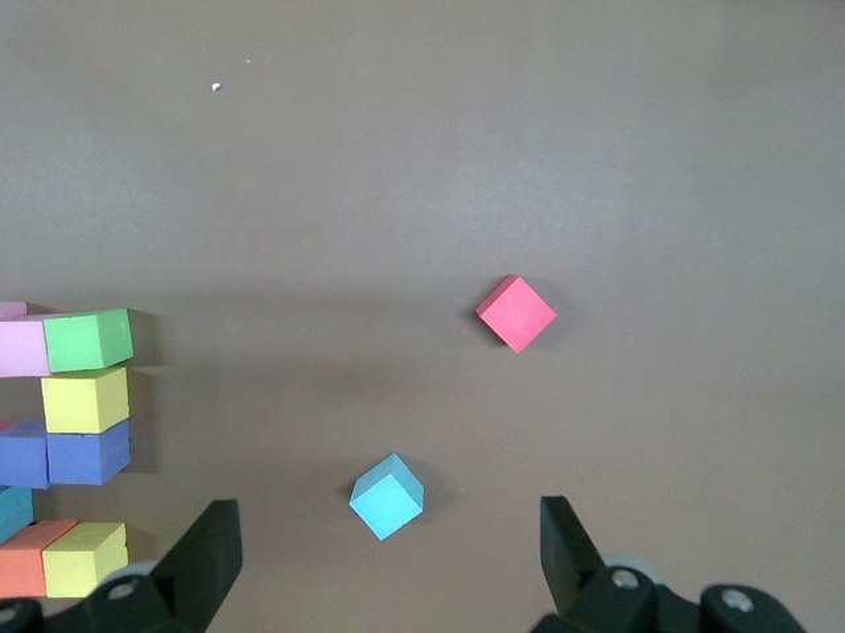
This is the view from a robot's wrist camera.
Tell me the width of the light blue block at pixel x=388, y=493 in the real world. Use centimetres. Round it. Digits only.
8
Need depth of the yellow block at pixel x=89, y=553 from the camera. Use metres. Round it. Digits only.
0.58
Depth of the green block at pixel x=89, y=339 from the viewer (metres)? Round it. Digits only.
0.54
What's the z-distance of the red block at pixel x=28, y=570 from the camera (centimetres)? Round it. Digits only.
58
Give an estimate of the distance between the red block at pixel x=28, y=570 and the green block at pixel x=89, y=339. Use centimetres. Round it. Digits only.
29
